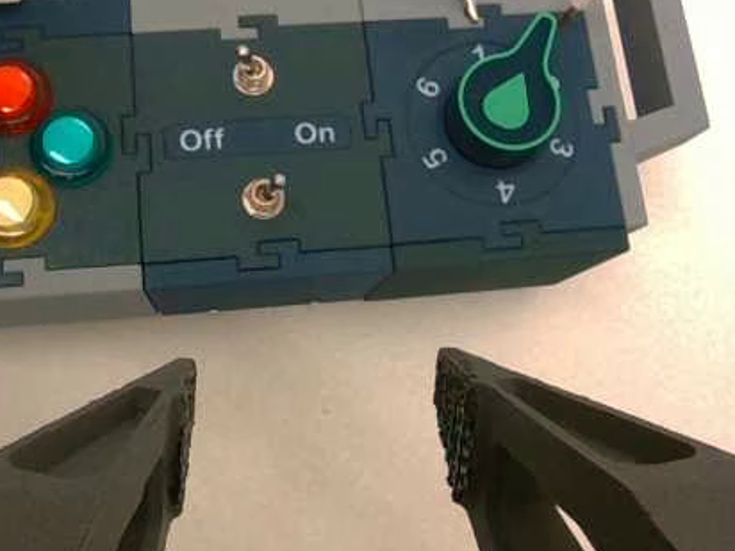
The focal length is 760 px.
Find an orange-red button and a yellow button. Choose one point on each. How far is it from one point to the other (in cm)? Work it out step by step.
Orange-red button: pixel (13, 91), depth ~ 29.8 cm
Yellow button: pixel (13, 202), depth ~ 28.9 cm
Gap across the image ~ 4.4 cm
Depth gap = 29.8 - 28.9 = 0.9 cm
Total distance = sqrt(gap across the image**2 + depth gap**2) = sqrt(4.4**2 + 0.9**2) = 4.5 cm
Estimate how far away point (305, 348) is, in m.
0.38
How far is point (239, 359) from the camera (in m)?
0.37
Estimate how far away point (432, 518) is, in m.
0.36
